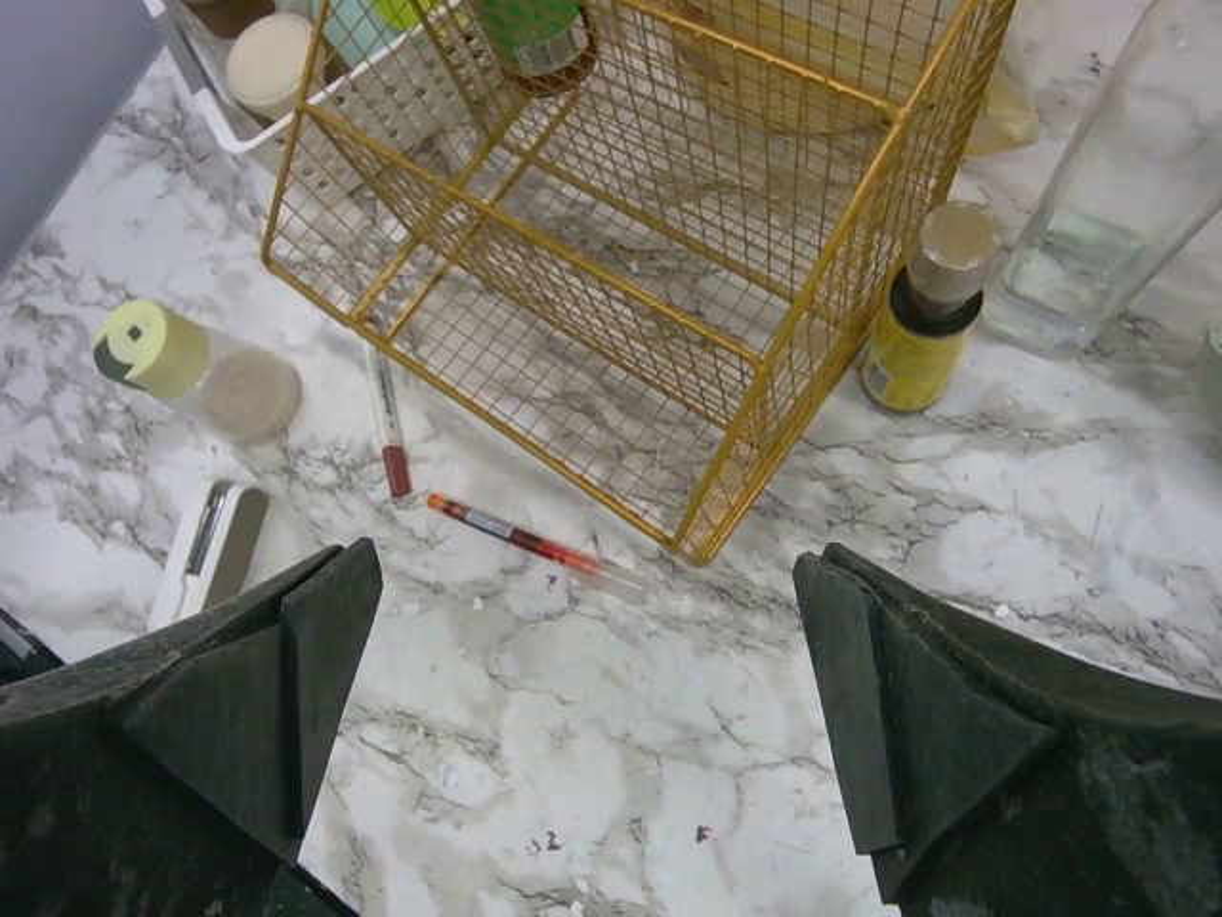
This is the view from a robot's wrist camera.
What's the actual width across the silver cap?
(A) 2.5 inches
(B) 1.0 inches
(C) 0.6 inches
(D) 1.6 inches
B
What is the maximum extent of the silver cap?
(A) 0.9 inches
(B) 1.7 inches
B
